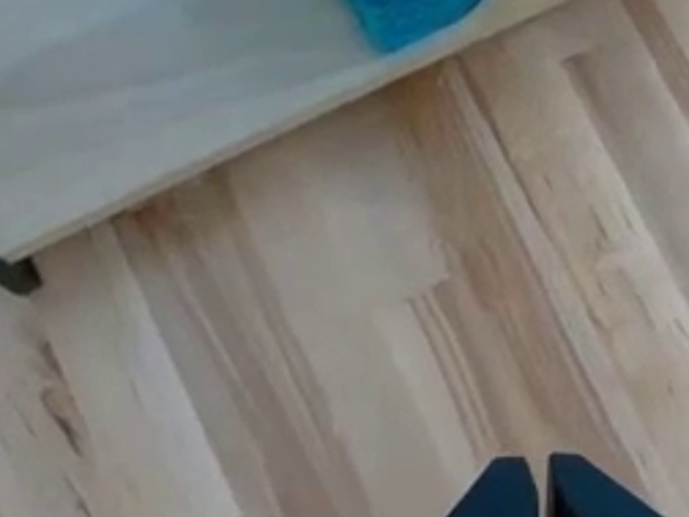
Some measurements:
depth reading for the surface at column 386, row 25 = 34.4 centimetres
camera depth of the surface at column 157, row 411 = 39.3 centimetres
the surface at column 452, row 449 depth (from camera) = 38.5 centimetres
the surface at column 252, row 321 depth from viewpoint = 40.2 centimetres
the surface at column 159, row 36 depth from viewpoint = 38.9 centimetres
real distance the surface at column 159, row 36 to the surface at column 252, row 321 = 12.5 centimetres
